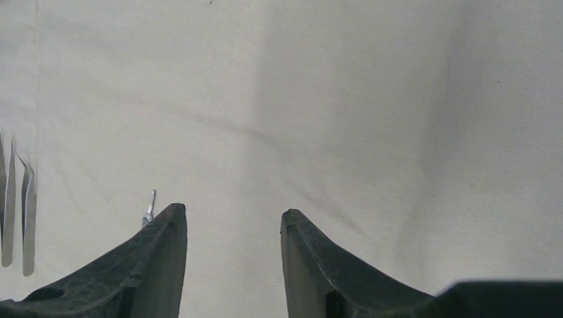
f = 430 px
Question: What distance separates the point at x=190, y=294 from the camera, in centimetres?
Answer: around 30.0 centimetres

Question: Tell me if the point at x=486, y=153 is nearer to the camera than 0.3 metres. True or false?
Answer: true

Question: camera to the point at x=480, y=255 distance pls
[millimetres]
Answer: around 219 millimetres

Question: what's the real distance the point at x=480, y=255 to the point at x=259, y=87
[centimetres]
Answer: around 14.5 centimetres

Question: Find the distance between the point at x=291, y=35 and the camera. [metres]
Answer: around 0.238 metres

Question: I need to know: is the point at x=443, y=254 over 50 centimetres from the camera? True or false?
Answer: false

